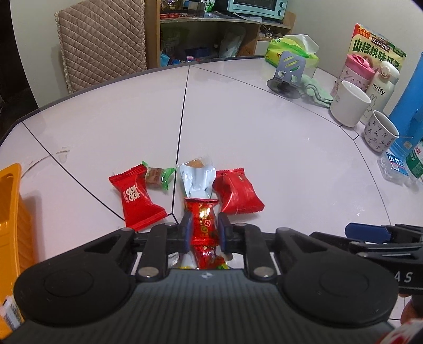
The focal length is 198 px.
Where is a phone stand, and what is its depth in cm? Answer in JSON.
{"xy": [287, 71], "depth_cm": 37.6}
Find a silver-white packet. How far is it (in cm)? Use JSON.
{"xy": [197, 181], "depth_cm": 21.9}
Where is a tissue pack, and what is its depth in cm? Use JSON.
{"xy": [291, 48], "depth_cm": 45.0}
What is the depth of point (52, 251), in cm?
16.5
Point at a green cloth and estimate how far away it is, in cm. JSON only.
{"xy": [317, 90], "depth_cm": 39.4}
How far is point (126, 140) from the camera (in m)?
0.280
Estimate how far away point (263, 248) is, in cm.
7.6
